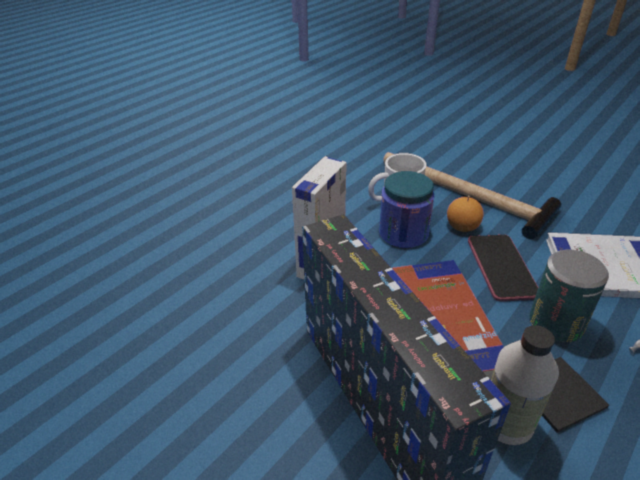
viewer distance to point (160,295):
80.1 centimeters.
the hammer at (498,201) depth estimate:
95.0 centimeters.
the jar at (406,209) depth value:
82.6 centimeters.
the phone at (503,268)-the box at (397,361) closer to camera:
The box.
